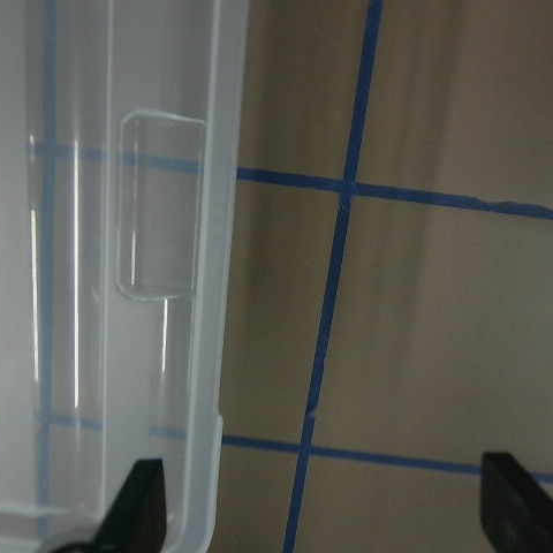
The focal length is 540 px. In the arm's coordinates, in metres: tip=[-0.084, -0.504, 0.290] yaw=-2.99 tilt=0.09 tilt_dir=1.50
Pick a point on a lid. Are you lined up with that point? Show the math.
Lid: at (60, 289)
Where the gripper would land: (301, 276)
Gap right in the picture: about -0.204 m
Gap up in the picture: about -0.007 m
Picture right, in the arm's axes = (cos(yaw), sin(yaw)) = (cos(-2.99), sin(-2.99)) = (-0.989, -0.151)
Picture up, in the arm's axes = (-sin(yaw), cos(yaw)) = (0.151, -0.989)
Move = gap right * picture right + gap up * picture up = -0.204 * (-0.989, -0.151) + (-0.007) * (0.151, -0.989) = (0.201, 0.038) m
Target = tip + move = (-0.084, -0.504) + (0.201, 0.038) = (0.117, -0.466) m
Distance to move = sqrt(0.201^2 + 0.038^2) = 0.205 m
Lined up (within 0.02 m)? 0.205 >= 0.02, so no
